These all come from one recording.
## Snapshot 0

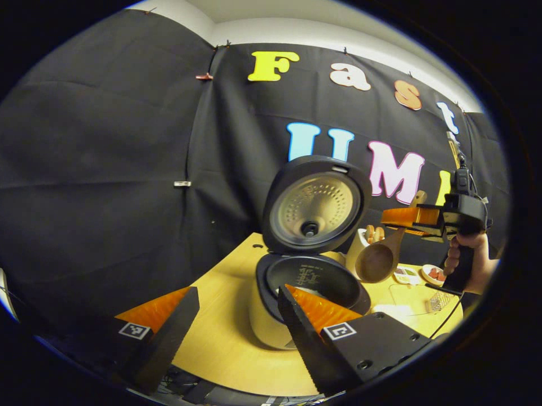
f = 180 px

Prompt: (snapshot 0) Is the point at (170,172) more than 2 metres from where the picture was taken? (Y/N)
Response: N

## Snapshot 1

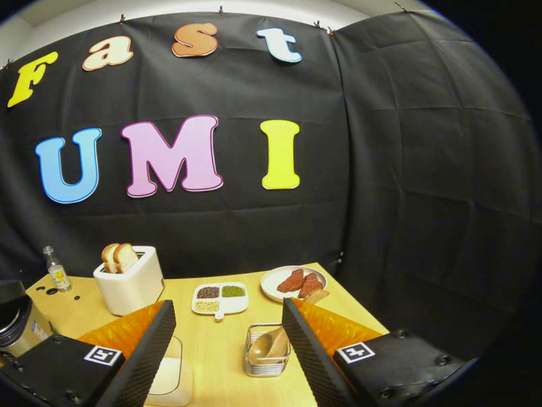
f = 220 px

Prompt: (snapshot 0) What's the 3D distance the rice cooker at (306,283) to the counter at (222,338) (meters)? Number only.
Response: 0.264

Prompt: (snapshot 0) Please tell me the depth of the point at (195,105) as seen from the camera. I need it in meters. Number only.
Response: 0.816

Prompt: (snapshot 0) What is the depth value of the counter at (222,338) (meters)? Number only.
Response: 0.263

